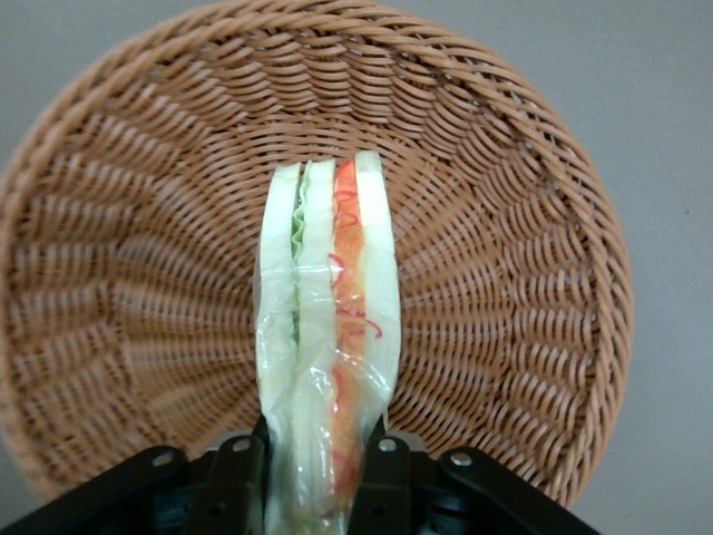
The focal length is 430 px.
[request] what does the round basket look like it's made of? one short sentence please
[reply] it looks like it's made of woven wicker.
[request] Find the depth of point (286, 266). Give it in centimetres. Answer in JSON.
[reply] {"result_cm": 14.9}
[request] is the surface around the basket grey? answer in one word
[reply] yes
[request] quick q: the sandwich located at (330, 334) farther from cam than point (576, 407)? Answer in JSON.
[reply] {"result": false}
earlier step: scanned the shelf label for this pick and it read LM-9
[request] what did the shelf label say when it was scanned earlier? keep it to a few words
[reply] it read LM-9
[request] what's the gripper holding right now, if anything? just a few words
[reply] a sandwich in clear wrapping
